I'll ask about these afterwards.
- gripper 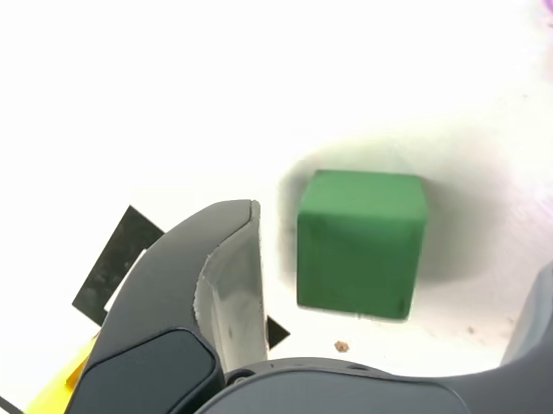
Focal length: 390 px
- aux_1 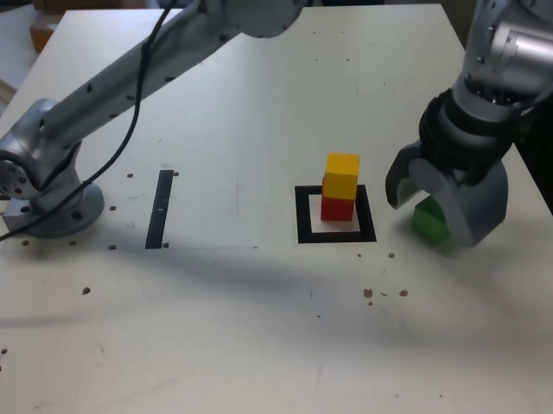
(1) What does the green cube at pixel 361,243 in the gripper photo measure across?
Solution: 4.0 cm.
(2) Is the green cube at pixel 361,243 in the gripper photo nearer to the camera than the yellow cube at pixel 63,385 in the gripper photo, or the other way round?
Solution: The green cube.
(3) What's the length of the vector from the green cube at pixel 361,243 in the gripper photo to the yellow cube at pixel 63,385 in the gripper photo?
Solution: 12.2 cm.
